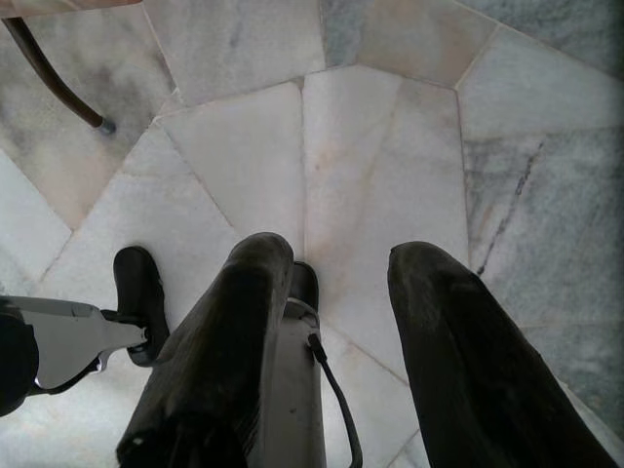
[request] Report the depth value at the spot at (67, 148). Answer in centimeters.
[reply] 65.0 centimeters.
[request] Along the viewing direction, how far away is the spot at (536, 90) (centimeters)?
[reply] 60.8 centimeters.
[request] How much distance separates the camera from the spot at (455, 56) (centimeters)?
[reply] 61.1 centimeters.
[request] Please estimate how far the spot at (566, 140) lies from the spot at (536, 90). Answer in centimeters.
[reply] 9.2 centimeters.
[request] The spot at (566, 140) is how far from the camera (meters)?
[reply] 0.611 meters.
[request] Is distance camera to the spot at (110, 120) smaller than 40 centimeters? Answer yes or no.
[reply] No.
